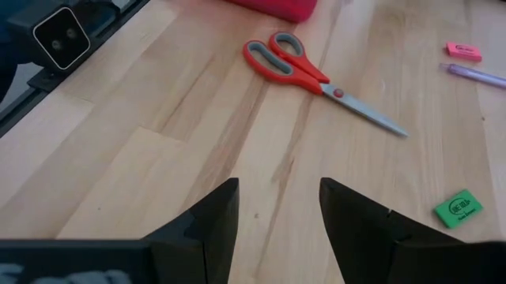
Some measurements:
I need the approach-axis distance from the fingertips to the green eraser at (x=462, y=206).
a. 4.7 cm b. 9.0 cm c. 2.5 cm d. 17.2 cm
b
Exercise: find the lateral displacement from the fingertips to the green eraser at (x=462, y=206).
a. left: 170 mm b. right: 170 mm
b
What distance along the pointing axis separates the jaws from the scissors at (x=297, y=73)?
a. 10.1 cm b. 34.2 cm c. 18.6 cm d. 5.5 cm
c
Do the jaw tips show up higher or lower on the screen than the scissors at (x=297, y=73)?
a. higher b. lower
b
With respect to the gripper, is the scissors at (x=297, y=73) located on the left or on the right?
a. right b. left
a
